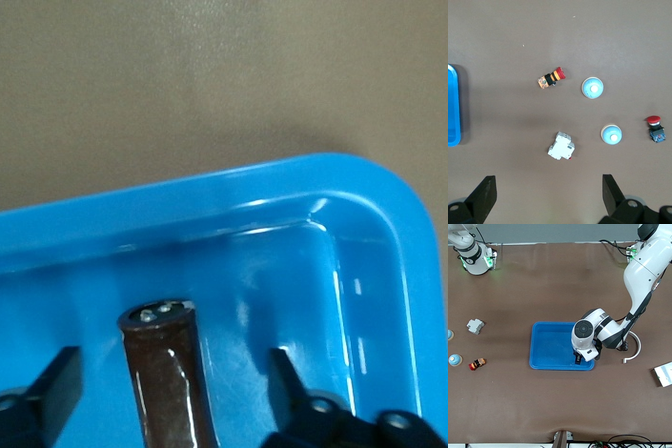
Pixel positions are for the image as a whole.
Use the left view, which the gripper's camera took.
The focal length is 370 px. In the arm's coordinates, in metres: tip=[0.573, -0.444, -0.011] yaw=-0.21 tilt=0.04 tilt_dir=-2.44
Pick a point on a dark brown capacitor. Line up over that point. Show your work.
Dark brown capacitor: at (168, 381)
Where the gripper would land: (174, 372)
Offset right in the image ≈ 0.000 m
Offset up in the image ≈ 0.014 m (measured in the arm's xy plane; from this camera angle, the point appears below the landing spot)
Image right, in the arm's axes = (cos(yaw), sin(yaw)) = (cos(-0.21), sin(-0.21)) = (0.978, -0.208)
Image up, in the arm's axes = (-sin(yaw), cos(yaw)) = (0.208, 0.978)
Move = offset right × image right + offset up × image up = 0.000 × (0.978, -0.208) + 0.014 × (0.208, 0.978) = (0.003, 0.014) m
Goal = tip + move = (0.573, -0.444) + (0.003, 0.014) = (0.576, -0.430) m
Distance to move = √(0.003² + 0.014²) = 0.014 m
Lined up already (within 0.02 m)? 0.014 < 0.02, so yes
